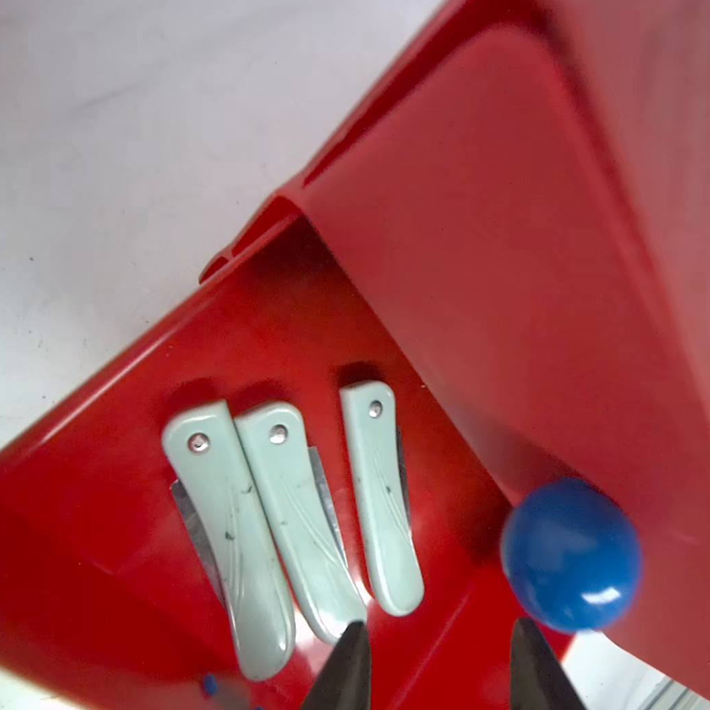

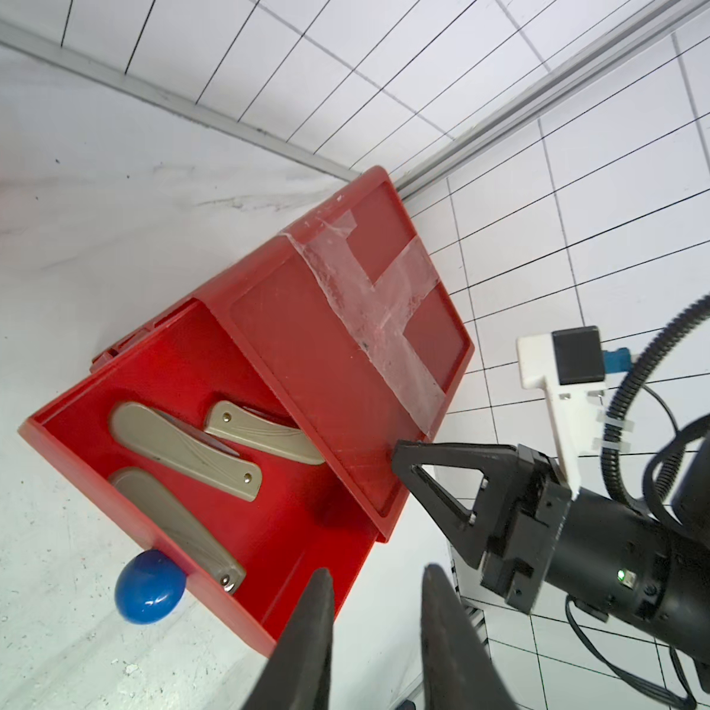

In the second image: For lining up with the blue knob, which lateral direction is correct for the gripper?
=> left
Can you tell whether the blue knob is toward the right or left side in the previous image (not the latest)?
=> right
